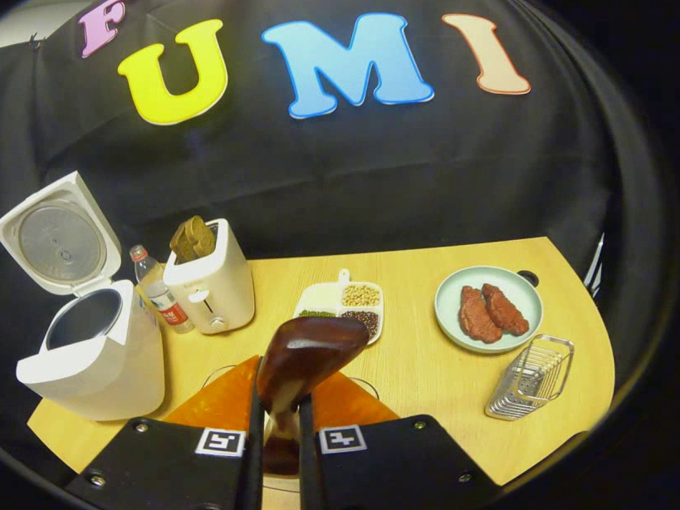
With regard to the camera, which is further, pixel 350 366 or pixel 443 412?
pixel 350 366

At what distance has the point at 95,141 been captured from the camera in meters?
0.445

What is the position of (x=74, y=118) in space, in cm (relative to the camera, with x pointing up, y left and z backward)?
(46.6, 73.9, -37.2)

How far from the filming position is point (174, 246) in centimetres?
39.2

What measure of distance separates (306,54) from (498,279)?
2.130 feet

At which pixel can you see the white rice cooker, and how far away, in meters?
[94, 354], 0.193 meters

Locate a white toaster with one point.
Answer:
(211,287)

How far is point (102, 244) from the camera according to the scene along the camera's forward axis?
0.338 m

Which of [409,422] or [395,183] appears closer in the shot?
[409,422]

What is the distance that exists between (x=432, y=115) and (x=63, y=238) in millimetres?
809

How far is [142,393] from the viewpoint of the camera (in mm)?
250

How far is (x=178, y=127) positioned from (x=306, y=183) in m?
0.359

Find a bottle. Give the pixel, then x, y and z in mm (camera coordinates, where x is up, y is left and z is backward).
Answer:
(156, 291), at (-77, 315, -383)

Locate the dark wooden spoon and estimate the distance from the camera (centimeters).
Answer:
(315, 350), 7.4 centimeters

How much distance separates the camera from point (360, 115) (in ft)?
1.687

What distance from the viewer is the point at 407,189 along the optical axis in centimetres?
61.1

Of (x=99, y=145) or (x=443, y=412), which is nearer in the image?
(x=443, y=412)

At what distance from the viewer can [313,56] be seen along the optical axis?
1.401 feet

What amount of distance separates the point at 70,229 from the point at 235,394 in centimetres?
47.1

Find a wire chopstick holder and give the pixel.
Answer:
(530, 377)

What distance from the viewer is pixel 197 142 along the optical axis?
0.520 meters

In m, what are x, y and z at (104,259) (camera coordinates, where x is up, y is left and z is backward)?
(-0.015, 0.431, -0.353)
